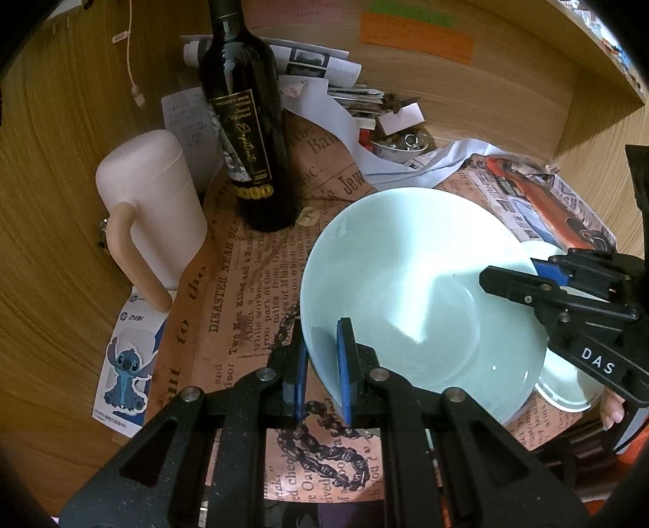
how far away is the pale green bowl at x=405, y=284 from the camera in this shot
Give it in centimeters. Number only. 16.2
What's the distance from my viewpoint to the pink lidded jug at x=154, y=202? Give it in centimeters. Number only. 14.8
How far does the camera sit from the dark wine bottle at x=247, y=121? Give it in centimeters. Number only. 17.9
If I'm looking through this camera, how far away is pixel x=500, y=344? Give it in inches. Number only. 5.0
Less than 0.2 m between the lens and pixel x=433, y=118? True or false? False.
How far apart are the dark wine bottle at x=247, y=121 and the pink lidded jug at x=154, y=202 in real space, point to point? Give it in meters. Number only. 0.101
